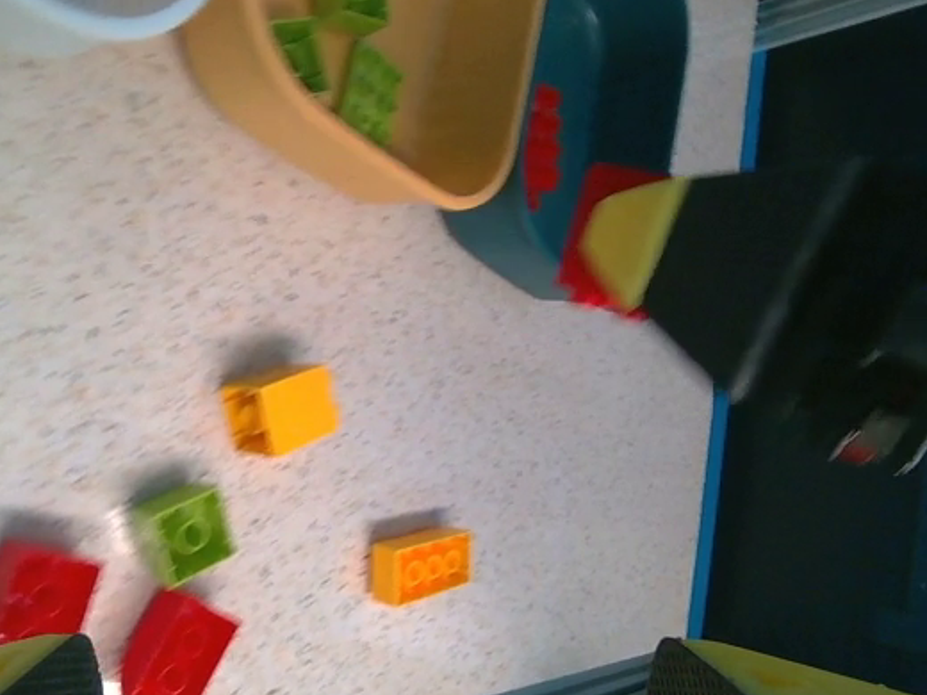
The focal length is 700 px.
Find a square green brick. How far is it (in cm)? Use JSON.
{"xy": [179, 524], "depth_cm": 27.8}
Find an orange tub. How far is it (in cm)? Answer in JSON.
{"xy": [460, 45], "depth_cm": 36.9}
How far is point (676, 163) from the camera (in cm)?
62.1
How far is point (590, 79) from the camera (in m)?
0.501
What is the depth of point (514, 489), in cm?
47.5
